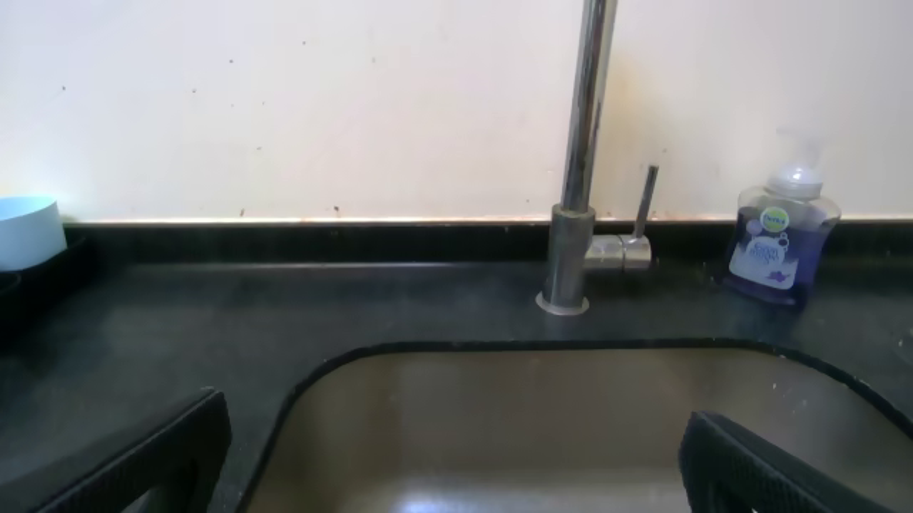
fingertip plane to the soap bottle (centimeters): 32.1
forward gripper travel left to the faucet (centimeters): 28.9
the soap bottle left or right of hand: right
